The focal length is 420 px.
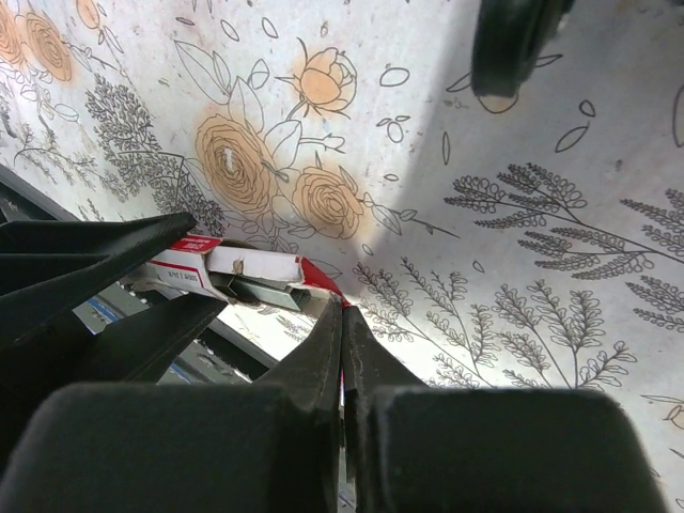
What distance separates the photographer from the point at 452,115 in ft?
0.332

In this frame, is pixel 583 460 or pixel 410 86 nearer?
pixel 583 460

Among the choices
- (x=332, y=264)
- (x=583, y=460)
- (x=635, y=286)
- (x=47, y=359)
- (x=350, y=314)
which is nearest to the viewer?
(x=583, y=460)

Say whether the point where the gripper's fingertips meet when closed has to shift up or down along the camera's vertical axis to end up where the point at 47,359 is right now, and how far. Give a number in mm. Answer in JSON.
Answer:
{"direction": "down", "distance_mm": 24}

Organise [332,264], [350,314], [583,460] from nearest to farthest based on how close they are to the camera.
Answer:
[583,460] → [350,314] → [332,264]

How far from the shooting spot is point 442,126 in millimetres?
104

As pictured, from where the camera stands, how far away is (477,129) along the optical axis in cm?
10.0

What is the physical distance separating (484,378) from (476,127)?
88 millimetres

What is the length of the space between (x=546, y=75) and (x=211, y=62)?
0.100 m

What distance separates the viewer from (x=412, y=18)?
0.094 meters

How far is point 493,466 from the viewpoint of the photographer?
0.030 m

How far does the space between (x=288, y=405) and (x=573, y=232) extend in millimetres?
90

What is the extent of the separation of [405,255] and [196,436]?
0.356 feet

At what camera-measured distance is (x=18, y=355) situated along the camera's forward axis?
164 millimetres

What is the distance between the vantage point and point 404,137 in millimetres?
111

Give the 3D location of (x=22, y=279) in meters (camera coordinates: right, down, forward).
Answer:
(-0.123, 0.007, 0.158)

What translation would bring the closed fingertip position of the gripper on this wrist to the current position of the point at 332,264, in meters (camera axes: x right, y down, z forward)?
(-0.004, -0.017, 0.007)

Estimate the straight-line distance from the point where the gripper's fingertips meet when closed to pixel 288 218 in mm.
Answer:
41

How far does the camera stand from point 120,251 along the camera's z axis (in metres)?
0.155

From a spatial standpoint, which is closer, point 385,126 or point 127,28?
point 385,126

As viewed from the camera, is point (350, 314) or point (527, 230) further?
point (350, 314)

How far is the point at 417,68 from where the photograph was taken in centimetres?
10.0

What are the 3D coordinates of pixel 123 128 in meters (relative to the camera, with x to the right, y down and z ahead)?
(-0.097, -0.058, 0.181)

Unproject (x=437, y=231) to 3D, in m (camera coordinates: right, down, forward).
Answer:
(0.027, -0.009, 0.122)

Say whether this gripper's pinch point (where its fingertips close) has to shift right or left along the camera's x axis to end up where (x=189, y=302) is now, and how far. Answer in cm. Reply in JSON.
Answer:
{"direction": "left", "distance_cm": 7.4}

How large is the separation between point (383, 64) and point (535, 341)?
0.090 metres

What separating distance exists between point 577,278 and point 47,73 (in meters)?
0.232
